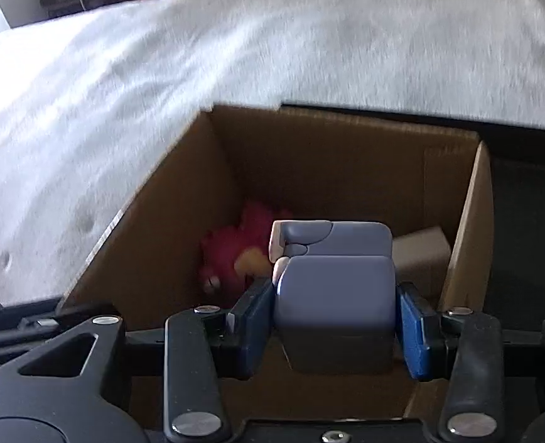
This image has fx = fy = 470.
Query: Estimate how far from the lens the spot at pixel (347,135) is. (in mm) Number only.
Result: 218
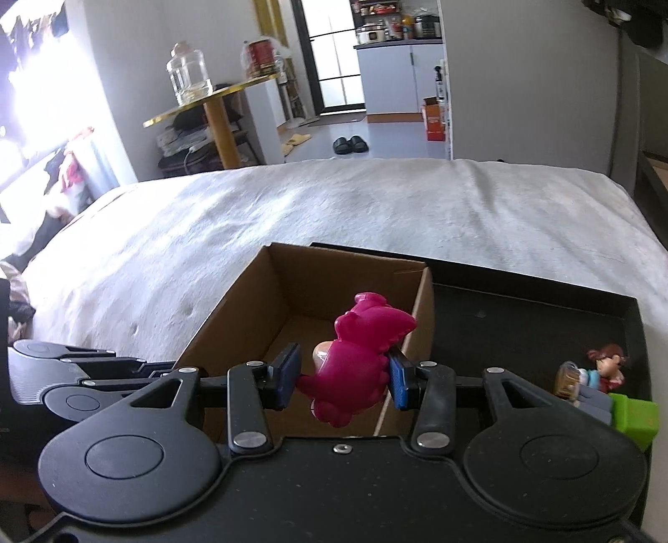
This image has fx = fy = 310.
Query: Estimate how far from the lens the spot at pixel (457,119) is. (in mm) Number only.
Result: 1321
